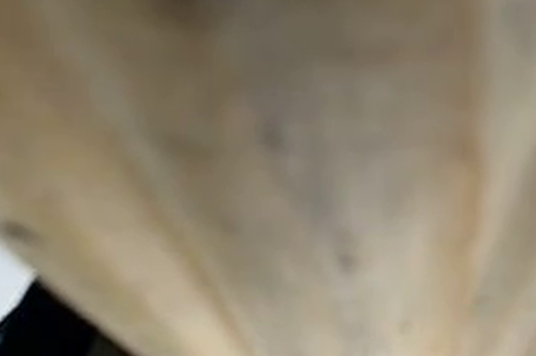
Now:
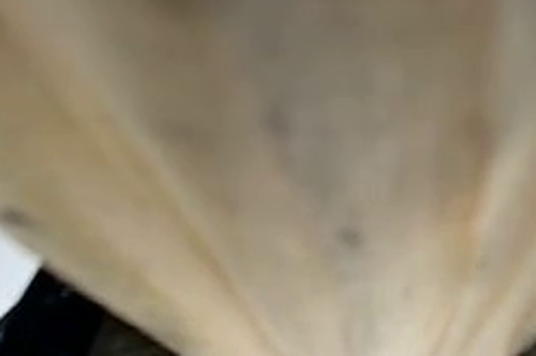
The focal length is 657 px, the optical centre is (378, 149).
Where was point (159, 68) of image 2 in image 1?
moved
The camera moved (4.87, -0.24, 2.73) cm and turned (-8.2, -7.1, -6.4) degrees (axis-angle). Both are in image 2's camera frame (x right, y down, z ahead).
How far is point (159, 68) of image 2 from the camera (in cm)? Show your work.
Match in image 1: it moved, so can't triangulate
Depth by eye ≈ 4.1 cm
